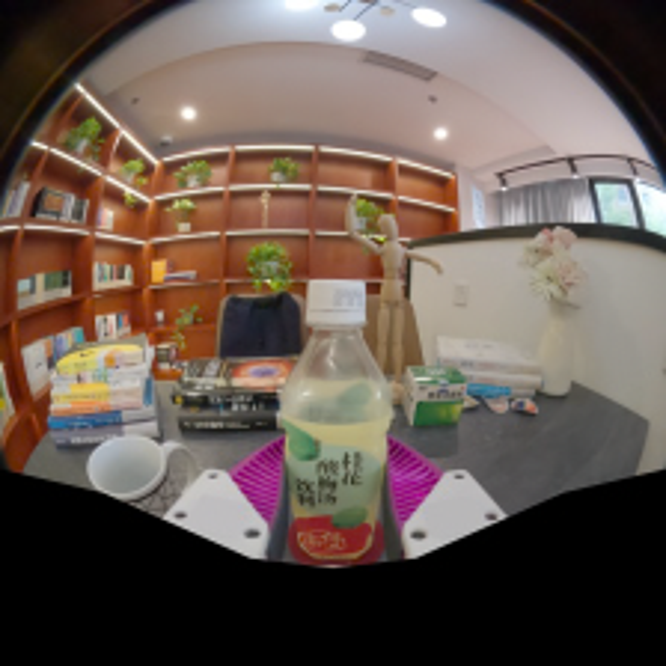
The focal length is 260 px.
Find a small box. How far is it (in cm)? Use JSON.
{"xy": [426, 385], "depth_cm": 35.3}
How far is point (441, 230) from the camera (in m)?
2.610
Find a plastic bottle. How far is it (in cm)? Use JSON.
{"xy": [337, 411], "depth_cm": 9.9}
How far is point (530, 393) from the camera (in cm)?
39.6
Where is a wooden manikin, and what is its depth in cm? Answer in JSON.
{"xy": [390, 301], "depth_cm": 42.8}
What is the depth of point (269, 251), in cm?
211.0
